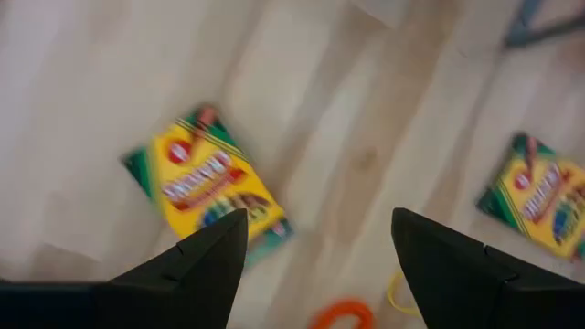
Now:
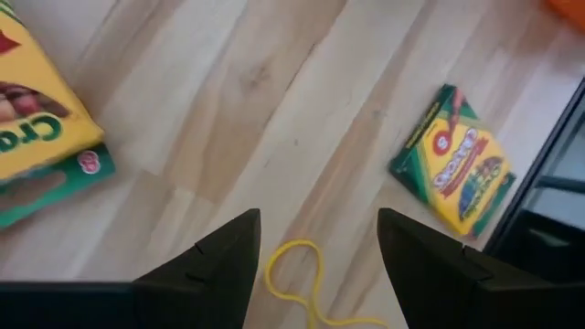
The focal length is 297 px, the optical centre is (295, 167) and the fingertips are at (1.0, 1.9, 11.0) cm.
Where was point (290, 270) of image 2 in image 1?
[404, 290]
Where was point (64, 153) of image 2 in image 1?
[268, 225]
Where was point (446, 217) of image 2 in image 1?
[541, 240]
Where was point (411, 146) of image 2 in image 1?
[492, 185]
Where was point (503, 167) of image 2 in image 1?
out of view
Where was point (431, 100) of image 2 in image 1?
[506, 147]
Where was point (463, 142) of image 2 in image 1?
[546, 176]
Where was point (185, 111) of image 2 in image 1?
[325, 189]
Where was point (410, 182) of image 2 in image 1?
[498, 214]
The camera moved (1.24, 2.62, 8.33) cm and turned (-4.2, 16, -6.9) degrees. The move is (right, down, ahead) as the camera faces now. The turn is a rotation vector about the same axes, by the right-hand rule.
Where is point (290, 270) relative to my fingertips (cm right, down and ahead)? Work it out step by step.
Match in image 1: (404, 290)
Lens distortion: small, but the shift is too small to rely on once the turn is undone
Depth by eye ≈ 19.0 cm
Right of the camera = (x − centre x) × depth / focal length = (290 − 295) × 19.0 / 297 = -0.3 cm
Down from the camera = (y − centre y) × depth / focal length = (270 − 167) × 19.0 / 297 = 6.6 cm
From the fingertips = (right, down, depth) − fingertips = (-0.3, 6.6, 19.0) − (1.0, 1.9, 11.0) = (-1.3, 4.7, 8.0) cm
Between the fingers? no
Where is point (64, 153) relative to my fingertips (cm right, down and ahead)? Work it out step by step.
Match in image 1: (268, 225)
Lens distortion: small
With the camera's turn undone = (268, 225) rotated by (4.2, -16, 6.9) degrees = (175, 197)
Parallax in x = 175 − 64 = 111 px
Pixels from centre = 175 − 295 = -120 px
Depth = (focal length × move right − pixels from centre × move ahead) / parallax = (297 × 1.24 − (-120) × 8.33) / 111 = (368.28 − (-999.6)) / 111 = 1367.88 / 111 = 12.3 cm
Right of the camera = (x − centre x) × depth / focal length = (64 − 295) × 12.3 / 297 = -9.6 cm
Down from the camera = (y − centre y) × depth / focal length = (153 − 167) × 12.3 / 297 = -0.6 cm
From the fingertips = (right, down, depth) − fingertips = (-9.6, -0.6, 12.3) − (1.0, 1.9, 11.0) = (-10.6, -2.5, 1.3) cm
Between the fingers? no
